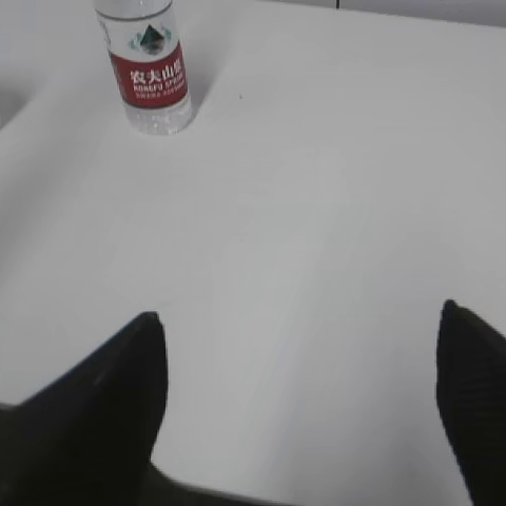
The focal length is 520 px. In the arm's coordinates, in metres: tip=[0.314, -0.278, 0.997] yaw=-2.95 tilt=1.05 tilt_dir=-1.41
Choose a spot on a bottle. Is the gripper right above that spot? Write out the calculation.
Bottle: pixel (140, 28)
Where the gripper would land: (276, 502)
Error right in the image ~ -0.115 m
Error up in the image ~ 0.326 m
Image right, in the arm's axes = (cos(yaw), sin(yaw)) = (cos(-2.95), sin(-2.95)) = (-0.982, -0.190)
Image up, in the arm's axes = (-sin(yaw), cos(yaw)) = (0.190, -0.982)
Move = error right * image right + error up * image up = -0.115 * (-0.982, -0.190) + 0.326 * (0.190, -0.982) = (0.175, -0.298) m
Goal = tip + move = (0.314, -0.278) + (0.175, -0.298) = (0.489, -0.576) m
Length of the move = sqrt(0.175**2 + (-0.298)**2) = 0.346 m
Lined up (within 0.02 m)? 0.346 >= 0.02, so no
